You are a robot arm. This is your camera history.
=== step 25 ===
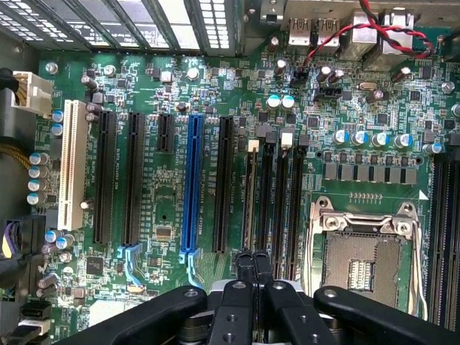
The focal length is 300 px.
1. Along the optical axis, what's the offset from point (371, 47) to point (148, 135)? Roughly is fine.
27 mm
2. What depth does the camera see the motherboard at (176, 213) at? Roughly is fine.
202 mm
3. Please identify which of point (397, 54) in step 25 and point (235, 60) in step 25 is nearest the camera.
Point (397, 54) in step 25
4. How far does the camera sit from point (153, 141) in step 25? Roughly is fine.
204 mm
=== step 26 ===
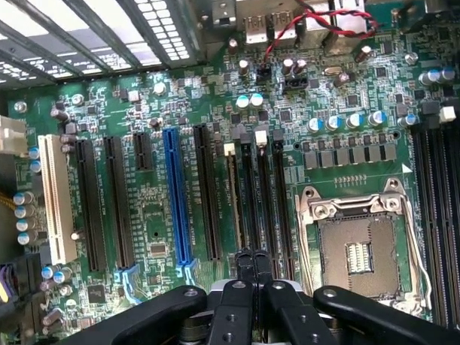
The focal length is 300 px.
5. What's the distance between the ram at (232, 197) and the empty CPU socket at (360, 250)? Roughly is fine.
92 mm
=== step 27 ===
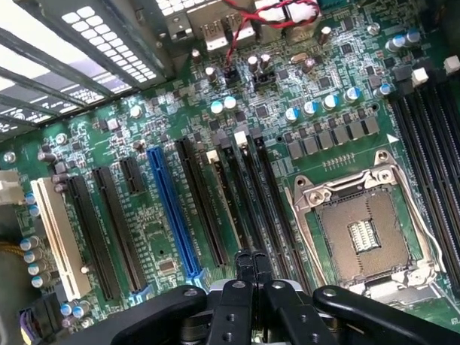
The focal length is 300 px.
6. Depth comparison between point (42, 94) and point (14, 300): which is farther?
Point (14, 300)
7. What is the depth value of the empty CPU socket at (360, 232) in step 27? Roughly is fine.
196 mm
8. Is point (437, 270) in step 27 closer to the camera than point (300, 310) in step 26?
No
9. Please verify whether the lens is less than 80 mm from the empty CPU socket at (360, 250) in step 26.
No
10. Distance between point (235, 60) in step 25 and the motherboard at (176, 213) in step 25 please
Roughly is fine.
112 mm
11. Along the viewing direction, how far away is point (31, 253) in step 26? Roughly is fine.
203 mm
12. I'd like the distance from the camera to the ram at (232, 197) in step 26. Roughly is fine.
199 mm
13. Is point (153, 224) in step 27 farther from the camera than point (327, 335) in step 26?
Yes
